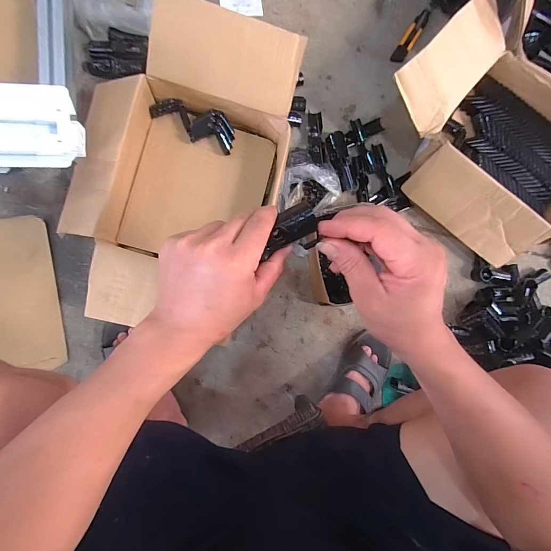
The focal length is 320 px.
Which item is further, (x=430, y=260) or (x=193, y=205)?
(x=193, y=205)

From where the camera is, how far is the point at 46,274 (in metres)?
0.66

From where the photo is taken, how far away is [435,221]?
0.76m

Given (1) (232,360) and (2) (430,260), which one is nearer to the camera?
(2) (430,260)

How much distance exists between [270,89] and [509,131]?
571 millimetres

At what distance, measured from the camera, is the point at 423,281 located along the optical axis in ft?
0.77

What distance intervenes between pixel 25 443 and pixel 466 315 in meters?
0.82

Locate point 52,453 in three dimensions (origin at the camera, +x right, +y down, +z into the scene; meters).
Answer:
(-0.164, 0.131, 0.235)

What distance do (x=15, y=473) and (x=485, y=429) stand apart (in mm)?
369

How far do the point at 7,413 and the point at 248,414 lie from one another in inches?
19.99

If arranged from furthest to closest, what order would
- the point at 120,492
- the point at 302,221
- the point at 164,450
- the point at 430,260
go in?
the point at 164,450 → the point at 120,492 → the point at 302,221 → the point at 430,260

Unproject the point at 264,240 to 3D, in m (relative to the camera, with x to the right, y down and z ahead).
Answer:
(-0.009, -0.030, 0.273)

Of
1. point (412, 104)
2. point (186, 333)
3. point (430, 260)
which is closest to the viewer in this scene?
point (430, 260)

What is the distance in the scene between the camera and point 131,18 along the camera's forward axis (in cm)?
67.1

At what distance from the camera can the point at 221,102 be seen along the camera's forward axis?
636 mm

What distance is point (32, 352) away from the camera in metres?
0.64

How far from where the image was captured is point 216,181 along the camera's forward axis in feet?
2.23

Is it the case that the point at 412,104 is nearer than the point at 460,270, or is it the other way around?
the point at 412,104

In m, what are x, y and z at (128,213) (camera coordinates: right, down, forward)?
(-0.297, -0.125, 0.646)

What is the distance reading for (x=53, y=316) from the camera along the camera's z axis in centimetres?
65.6

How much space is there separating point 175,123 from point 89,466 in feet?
2.10

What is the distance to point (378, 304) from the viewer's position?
0.827ft

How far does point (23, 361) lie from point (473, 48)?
42.91 inches
